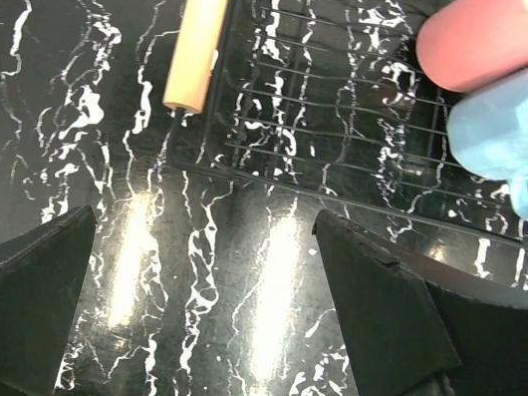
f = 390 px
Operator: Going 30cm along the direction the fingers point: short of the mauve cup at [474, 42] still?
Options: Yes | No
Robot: No
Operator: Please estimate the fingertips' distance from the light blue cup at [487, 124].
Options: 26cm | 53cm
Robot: 26cm
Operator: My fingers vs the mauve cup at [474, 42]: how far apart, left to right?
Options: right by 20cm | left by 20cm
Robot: right by 20cm
